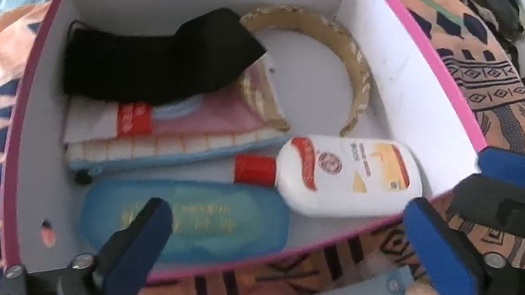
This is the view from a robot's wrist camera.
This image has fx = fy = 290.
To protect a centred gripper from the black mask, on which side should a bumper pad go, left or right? left
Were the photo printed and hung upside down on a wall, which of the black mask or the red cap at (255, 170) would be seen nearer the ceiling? the red cap
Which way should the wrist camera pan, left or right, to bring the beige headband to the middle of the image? right
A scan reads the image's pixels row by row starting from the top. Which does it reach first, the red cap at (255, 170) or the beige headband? the beige headband
